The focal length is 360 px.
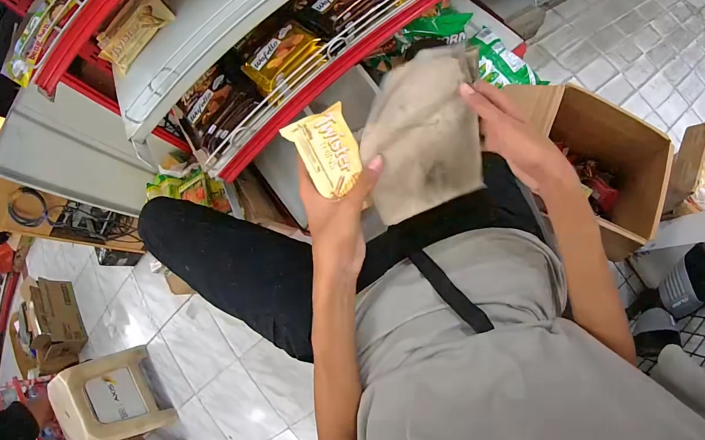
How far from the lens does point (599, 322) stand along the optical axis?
0.322 meters

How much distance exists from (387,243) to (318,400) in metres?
0.265

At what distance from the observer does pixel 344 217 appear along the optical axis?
0.398 metres

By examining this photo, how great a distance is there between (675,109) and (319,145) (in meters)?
1.511

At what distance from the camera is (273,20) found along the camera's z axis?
2.085ft

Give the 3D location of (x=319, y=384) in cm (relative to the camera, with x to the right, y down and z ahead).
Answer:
(-5.0, 21.0, 42.5)

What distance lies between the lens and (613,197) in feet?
2.551

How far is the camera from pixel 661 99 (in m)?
0.996

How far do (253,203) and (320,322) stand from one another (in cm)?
64.9

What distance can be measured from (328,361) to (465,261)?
0.707 ft

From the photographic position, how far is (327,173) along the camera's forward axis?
1.369 feet

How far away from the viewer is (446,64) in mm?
371

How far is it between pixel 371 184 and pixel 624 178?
73.6 centimetres

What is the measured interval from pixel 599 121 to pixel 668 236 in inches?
15.70

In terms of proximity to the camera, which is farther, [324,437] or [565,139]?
[565,139]

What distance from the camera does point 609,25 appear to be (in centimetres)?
111.9

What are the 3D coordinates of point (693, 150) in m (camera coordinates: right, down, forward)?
(0.969, -0.220, 0.662)

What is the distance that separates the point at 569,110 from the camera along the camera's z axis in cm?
74.0

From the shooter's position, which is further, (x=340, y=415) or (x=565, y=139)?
(x=565, y=139)

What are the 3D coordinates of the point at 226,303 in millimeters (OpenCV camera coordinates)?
(-210, 132, 546)
